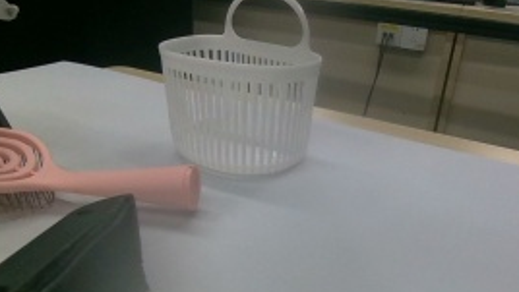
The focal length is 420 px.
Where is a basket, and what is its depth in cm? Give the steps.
Position in the image: (243, 109)
Opposite edges: (167, 95), (319, 73)
Apparent span = √((319 - 167)² + (95 - 73)²) = 154 px
True span ≈ 12.6 cm
Depth = focal length · true span / apparent span = 420 · 12.6 / 154 = 34.4 cm
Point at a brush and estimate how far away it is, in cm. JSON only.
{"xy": [43, 175], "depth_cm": 27.9}
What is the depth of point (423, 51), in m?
1.436
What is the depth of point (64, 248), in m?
0.065
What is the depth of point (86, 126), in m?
0.426
